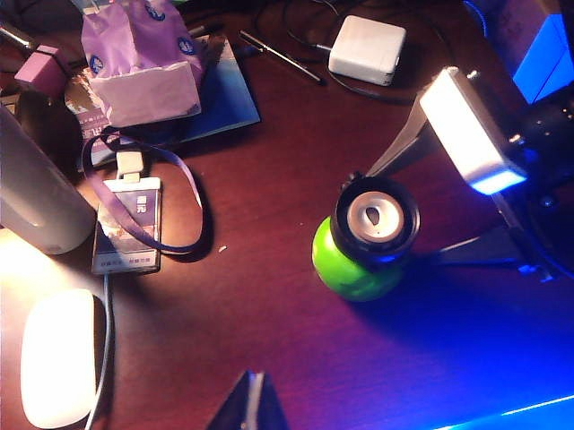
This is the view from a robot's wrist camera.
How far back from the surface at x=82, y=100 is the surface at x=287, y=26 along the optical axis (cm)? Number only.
7.3
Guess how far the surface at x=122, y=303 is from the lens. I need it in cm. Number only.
37.8
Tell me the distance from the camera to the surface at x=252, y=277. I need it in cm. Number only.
38.7
